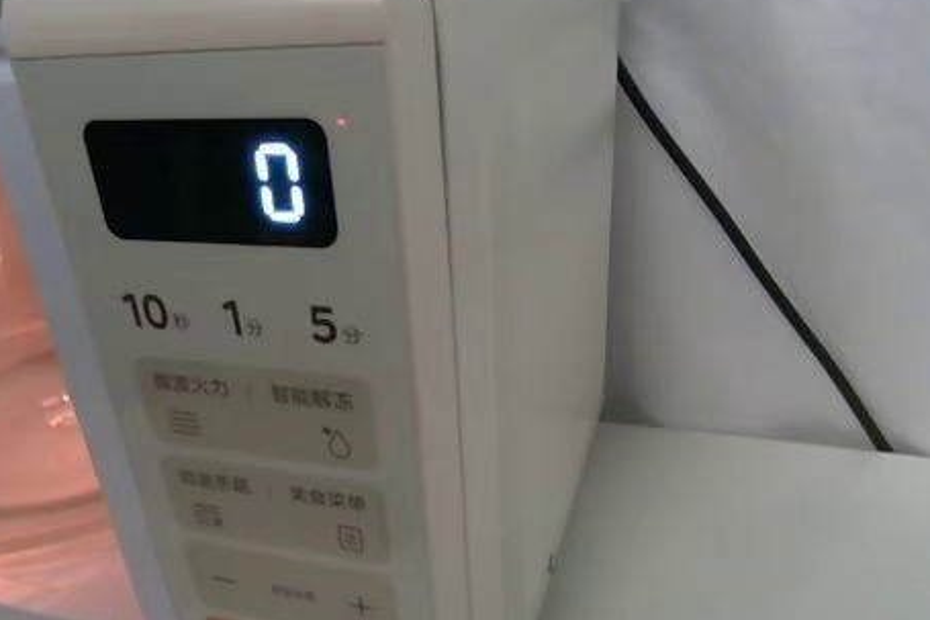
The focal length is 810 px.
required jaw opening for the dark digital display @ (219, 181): 2.3 cm
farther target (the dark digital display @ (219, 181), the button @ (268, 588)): the button
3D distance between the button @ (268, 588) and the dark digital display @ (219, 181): 10.5 cm
